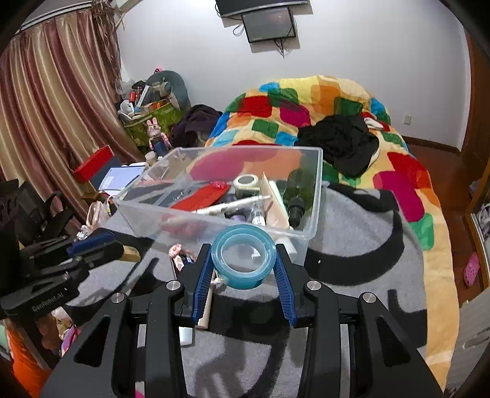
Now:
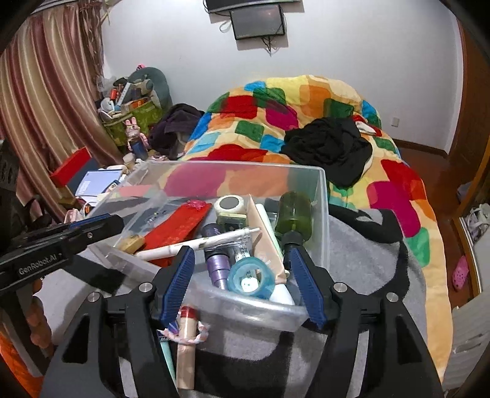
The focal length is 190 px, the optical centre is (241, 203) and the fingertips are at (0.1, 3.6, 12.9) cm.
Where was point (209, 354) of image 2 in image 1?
[225, 297]
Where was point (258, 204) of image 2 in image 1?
[270, 181]
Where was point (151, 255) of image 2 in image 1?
[178, 220]
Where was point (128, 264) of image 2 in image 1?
[157, 231]
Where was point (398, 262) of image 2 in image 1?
[394, 230]
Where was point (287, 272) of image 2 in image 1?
[291, 228]
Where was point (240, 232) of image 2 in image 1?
[255, 198]
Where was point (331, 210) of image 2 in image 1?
[332, 185]
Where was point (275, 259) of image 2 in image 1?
[282, 219]
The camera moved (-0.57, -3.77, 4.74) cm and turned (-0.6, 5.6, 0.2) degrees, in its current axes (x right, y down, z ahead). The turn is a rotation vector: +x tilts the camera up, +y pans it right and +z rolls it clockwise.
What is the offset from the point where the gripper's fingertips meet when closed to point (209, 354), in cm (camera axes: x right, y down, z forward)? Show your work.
In image 1: (225, 297)
Lens distortion: too large to triangulate
Depth by eye ~ 12.3 cm
Right of the camera ~ -2.7 cm
Down from the camera ~ 13.0 cm
Offset = (right, down, depth) - fingertips = (-2.7, 13.0, 12.3) - (0.1, 3.6, 12.9) = (-2.8, 9.4, -0.6) cm
Would the fingertips close on that exact spot? no
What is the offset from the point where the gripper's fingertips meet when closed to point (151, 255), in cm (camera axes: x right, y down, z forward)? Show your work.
In image 1: (178, 220)
Lens distortion: too large to triangulate
Depth by eye ~ 16.8 cm
Right of the camera ~ -8.9 cm
Down from the camera ~ 5.2 cm
Offset = (right, down, depth) - fingertips = (-8.9, 5.2, 16.8) - (0.1, 3.6, 12.9) = (-9.0, 1.6, 3.9) cm
Would the fingertips close on that exact spot? no
